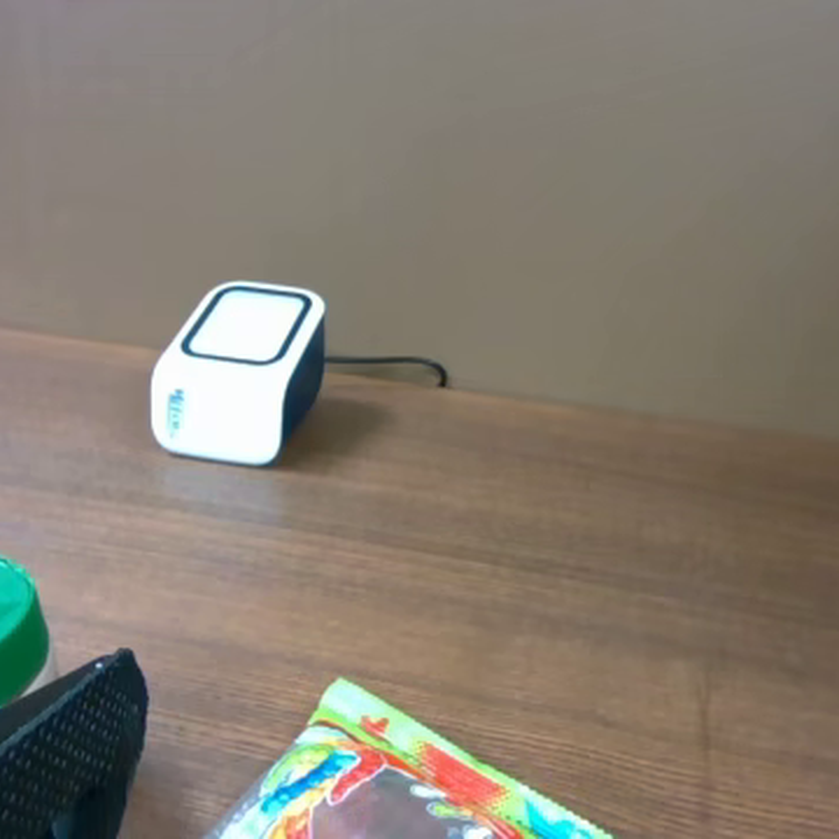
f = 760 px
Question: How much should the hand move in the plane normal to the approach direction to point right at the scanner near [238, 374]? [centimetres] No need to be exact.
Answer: 17 cm to the left / 10 cm down

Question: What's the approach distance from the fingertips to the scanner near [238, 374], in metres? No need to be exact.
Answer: 0.38 m

